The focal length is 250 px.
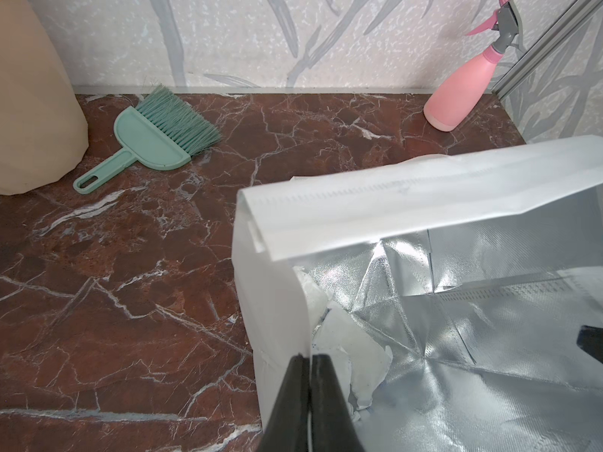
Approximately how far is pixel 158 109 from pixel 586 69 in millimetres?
884

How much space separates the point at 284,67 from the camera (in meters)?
0.490

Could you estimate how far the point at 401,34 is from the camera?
49.1 cm

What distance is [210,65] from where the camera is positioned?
449 millimetres

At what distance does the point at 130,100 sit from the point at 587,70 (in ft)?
3.035

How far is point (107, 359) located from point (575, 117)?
97.5 centimetres

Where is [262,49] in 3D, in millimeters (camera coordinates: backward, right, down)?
(-448, -67, -293)

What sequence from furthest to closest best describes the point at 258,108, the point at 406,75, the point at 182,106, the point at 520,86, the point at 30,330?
the point at 520,86
the point at 406,75
the point at 258,108
the point at 182,106
the point at 30,330

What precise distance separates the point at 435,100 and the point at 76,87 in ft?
2.111

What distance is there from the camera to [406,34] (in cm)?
49.3

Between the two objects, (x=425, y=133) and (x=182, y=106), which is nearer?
(x=182, y=106)

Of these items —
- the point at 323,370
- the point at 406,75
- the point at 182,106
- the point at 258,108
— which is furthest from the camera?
the point at 406,75

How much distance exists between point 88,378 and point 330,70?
0.586 m

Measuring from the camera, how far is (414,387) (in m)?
0.304

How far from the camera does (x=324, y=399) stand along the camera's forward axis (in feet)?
0.234

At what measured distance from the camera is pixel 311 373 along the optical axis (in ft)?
0.273

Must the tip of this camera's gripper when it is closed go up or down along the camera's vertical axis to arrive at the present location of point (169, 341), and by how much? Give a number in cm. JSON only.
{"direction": "down", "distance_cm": 7.6}

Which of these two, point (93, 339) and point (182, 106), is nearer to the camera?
point (93, 339)

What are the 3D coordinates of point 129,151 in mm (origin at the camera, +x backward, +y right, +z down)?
(-371, -246, -100)

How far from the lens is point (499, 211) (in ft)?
0.311

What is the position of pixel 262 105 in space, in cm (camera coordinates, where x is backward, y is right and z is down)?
(-46.7, -7.1, -20.8)

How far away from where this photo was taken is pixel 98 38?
14.78 inches

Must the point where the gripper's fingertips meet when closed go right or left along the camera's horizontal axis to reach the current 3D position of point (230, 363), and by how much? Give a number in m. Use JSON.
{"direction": "left", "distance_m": 0.087}

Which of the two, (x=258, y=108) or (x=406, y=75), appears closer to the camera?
(x=258, y=108)

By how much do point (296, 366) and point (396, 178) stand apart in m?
0.075

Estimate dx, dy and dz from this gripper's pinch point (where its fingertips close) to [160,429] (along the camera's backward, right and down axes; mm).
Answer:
(-175, -151, 150)

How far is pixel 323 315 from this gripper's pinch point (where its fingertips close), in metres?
0.237
